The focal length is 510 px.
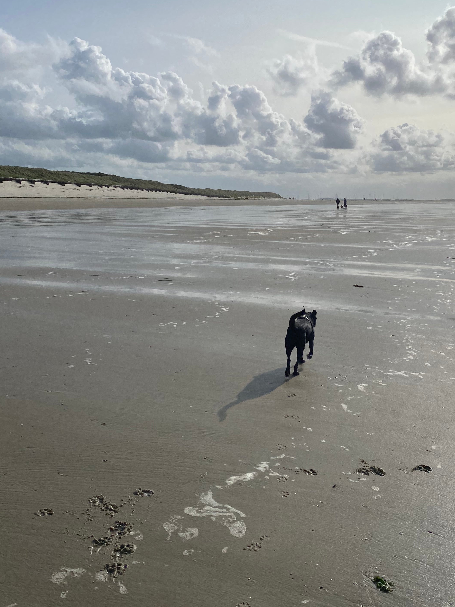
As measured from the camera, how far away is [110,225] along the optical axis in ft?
107

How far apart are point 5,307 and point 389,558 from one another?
8.69m

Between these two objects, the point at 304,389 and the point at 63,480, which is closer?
the point at 63,480

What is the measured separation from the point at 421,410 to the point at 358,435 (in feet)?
3.18

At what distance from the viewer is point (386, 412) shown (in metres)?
5.62

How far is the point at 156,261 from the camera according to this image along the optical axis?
1671 cm

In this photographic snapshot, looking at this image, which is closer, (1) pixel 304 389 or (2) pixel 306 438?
(2) pixel 306 438

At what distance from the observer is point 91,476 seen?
4.57m

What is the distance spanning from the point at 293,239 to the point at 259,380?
20.0m

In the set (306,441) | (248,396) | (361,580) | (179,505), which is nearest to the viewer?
(361,580)

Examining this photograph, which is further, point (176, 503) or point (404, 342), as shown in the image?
point (404, 342)

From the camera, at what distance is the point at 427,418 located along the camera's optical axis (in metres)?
5.46

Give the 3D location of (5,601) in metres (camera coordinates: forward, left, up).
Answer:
(3.28, 1.29, -1.73)

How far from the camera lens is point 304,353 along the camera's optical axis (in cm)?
768

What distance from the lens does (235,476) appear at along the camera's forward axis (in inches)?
177

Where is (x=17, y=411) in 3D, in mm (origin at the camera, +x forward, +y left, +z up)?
(5779, 2220, -1132)

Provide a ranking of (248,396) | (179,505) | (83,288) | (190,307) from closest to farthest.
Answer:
(179,505) < (248,396) < (190,307) < (83,288)

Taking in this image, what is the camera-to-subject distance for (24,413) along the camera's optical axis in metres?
5.73

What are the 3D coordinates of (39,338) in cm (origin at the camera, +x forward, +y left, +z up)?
(827, 290, -53)

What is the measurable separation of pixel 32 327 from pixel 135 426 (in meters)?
4.27

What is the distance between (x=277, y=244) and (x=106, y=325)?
1502 centimetres

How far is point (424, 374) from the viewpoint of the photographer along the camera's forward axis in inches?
263

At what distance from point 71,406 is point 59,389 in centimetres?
53
